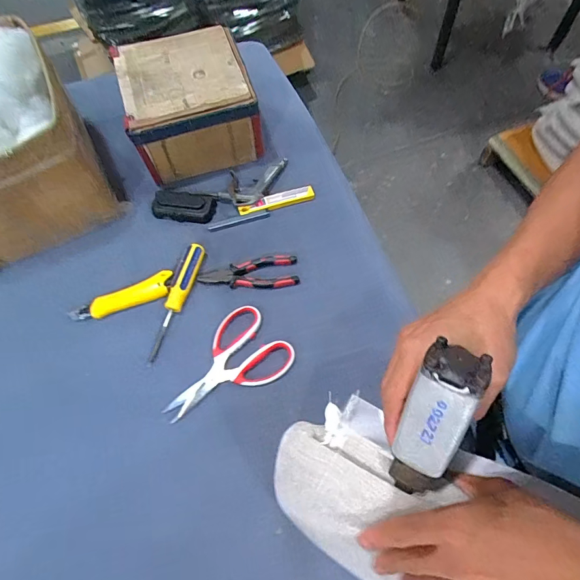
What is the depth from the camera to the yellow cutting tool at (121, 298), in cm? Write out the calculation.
Edges: (70, 316), (173, 274)
Actual size parallel to the image plane ≈ 17.1 cm
Apparent size = sqrt((173 - 70)^2 + (316 - 274)^2) = 111 px
Focal length ≈ 380 px
Depth = focal length * actual size / apparent size = 380 * 17.1 / 111 = 58.5 cm
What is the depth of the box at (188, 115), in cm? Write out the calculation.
Edges: (174, 35), (204, 175)
Actual size parallel to the image plane ≈ 25.7 cm
Apparent size = sqrt((204 - 174)^2 + (175 - 35)^2) = 143 px
Depth = focal length * actual size / apparent size = 380 * 25.7 / 143 = 68.3 cm
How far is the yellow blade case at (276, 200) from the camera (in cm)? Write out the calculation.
Edges: (238, 211), (314, 191)
Actual size parallel to the image plane ≈ 13.8 cm
Apparent size = sqrt((314 - 238)^2 + (211 - 191)^2) = 79 px
Depth = focal length * actual size / apparent size = 380 * 13.8 / 79 = 66.4 cm
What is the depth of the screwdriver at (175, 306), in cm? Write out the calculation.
Edges: (199, 243), (149, 362)
Actual size parallel to the image plane ≈ 19.6 cm
Apparent size = sqrt((199 - 149)^2 + (362 - 243)^2) = 129 px
Depth = focal length * actual size / apparent size = 380 * 19.6 / 129 = 57.7 cm
